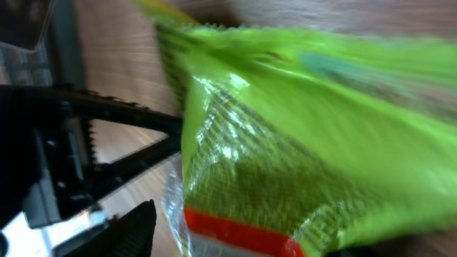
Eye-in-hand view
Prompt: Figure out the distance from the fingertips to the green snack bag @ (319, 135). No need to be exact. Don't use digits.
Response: Five centimetres

